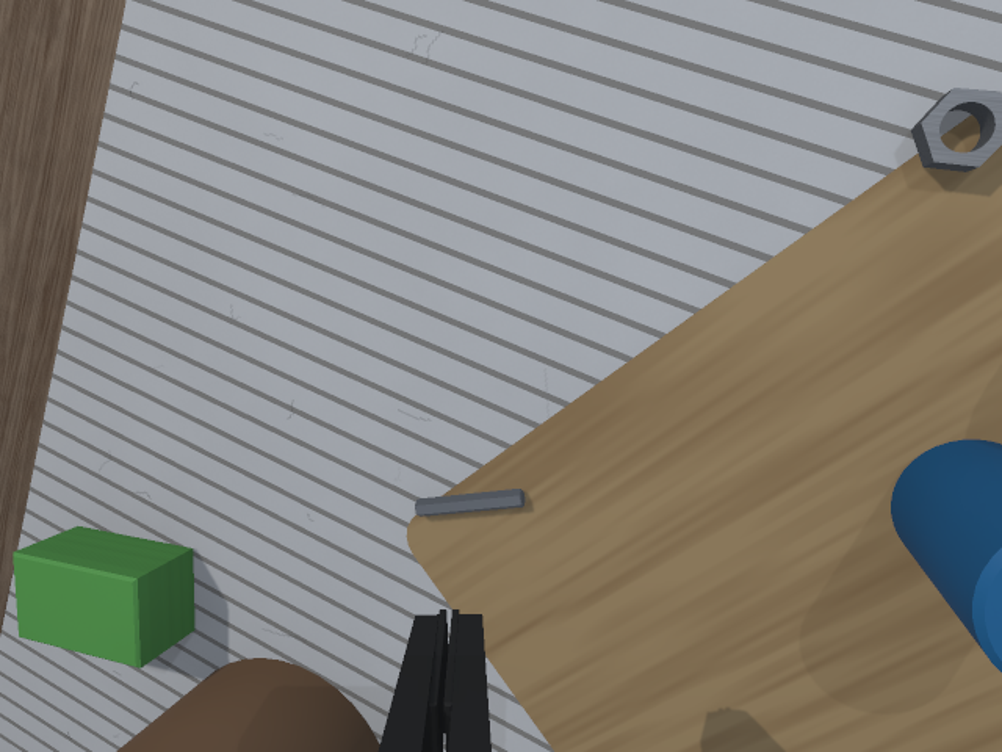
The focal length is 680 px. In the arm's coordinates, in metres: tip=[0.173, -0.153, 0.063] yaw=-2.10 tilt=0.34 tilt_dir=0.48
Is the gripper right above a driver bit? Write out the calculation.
Driver bit: pixel (470, 502)
Where the gripper would land: (550, 492)
Error right in the picture ≈ -0.023 m
Error up in the picture ≈ -0.003 m
Picture right, in the arm's axes = (cos(yaw), sin(yaw)) = (cos(-2.10), sin(-2.10)) = (-0.505, -0.863)
Picture up, in the arm's axes = (-sin(yaw), cos(yaw)) = (0.863, -0.505)
Move = error right × picture right + error up × picture up = -0.023 × (-0.505, -0.863) + (-0.003) × (0.863, -0.505) = (0.009, 0.021) m
Goal = tip + move = (0.173, -0.153) + (0.009, 0.021) = (0.182, -0.132) m
Distance to move = √(0.009² + 0.021²) = 0.023 m
Lined up (within 0.02 m)? 0.023 ≥ 0.02, so no
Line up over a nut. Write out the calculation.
Nut: pixel (974, 105)
Where the gripper would land: (550, 492)
Error right in the picture ≈ 0.099 m
Error up in the picture ≈ 0.100 m
Picture right, in the arm's axes = (cos(yaw), sin(yaw)) = (cos(-2.10), sin(-2.10)) = (-0.505, -0.863)
Picture up, in the arm's axes = (-sin(yaw), cos(yaw)) = (0.863, -0.505)
Move = error right × picture right + error up × picture up = 0.099 × (-0.505, -0.863) + 0.100 × (0.863, -0.505) = (0.036, -0.136) m
Goal = tip + move = (0.173, -0.153) + (0.036, -0.136) = (0.209, -0.289) m
Distance to move = √(0.036² + (-0.136)²) = 0.141 m
Lined up to begin with (within 0.02 m)? 0.141 ≥ 0.02, so no
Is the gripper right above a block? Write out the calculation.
Block: pixel (105, 594)
Where the gripper would land: (550, 492)
Error right in the picture ≈ -0.141 m
Error up in the picture ≈ -0.037 m
Picture right, in the arm's axes = (cos(yaw), sin(yaw)) = (cos(-2.10), sin(-2.10)) = (-0.505, -0.863)
Picture up, in the arm's axes = (-sin(yaw), cos(yaw)) = (0.863, -0.505)
Move = error right × picture right + error up × picture up = -0.141 × (-0.505, -0.863) + (-0.037) × (0.863, -0.505) = (0.039, 0.140) m
Goal = tip + move = (0.173, -0.153) + (0.039, 0.140) = (0.212, -0.013) m
Distance to move = √(0.039² + 0.140²) = 0.145 m
Lined up (within 0.02 m)? 0.145 ≥ 0.02, so no
